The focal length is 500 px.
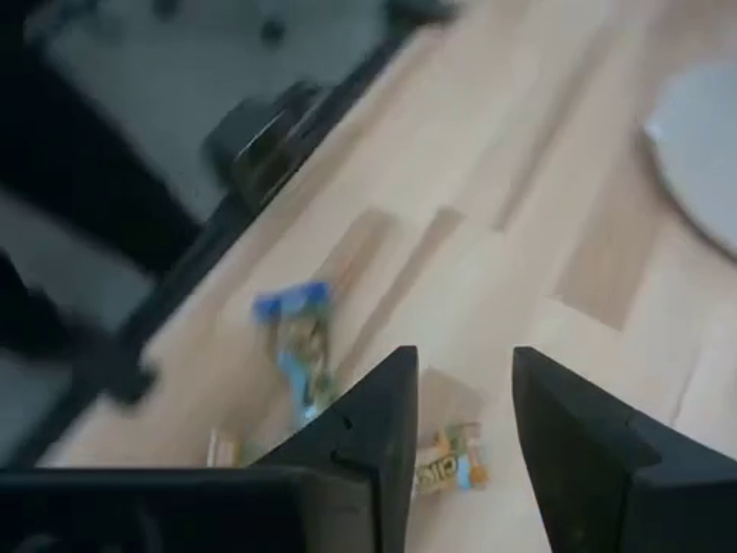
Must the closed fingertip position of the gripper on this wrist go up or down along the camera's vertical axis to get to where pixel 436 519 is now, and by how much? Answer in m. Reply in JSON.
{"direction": "down", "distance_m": 0.101}

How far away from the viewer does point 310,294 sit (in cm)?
30.1

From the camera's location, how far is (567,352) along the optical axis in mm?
279

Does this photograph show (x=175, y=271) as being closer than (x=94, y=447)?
No

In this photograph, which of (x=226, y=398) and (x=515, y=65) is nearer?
(x=226, y=398)

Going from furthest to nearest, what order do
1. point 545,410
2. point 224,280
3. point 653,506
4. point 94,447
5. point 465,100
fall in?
1. point 465,100
2. point 224,280
3. point 94,447
4. point 545,410
5. point 653,506

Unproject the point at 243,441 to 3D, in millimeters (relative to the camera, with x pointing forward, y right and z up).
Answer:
(267, -65, -86)

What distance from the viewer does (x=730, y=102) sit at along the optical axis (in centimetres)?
35.2

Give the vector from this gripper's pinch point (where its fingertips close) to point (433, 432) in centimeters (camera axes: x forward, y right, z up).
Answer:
(15.5, 1.4, -6.4)

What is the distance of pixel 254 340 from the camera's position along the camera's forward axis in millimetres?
293

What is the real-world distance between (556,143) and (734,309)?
0.529ft

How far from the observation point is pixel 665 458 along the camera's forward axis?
0.187 feet

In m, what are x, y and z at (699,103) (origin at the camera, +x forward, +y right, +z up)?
(0.351, 0.249, 0.131)

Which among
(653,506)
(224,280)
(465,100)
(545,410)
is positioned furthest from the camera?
(465,100)

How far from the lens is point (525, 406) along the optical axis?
0.301 ft

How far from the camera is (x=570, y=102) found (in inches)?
14.58

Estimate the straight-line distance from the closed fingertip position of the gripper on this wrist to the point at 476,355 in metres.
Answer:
0.18

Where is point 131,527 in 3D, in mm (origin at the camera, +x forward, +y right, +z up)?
(38, -17, -18)

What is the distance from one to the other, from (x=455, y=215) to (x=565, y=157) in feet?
0.32

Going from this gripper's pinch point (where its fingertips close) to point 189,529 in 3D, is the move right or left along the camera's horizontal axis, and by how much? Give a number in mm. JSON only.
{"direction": "left", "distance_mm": 34}

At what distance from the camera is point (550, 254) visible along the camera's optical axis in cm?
30.9

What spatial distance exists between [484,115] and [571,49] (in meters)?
0.11

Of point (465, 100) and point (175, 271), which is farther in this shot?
point (465, 100)

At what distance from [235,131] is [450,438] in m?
0.21

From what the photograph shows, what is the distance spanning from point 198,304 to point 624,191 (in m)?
0.29

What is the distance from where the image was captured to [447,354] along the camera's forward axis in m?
0.28

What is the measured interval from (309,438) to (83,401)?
0.849ft
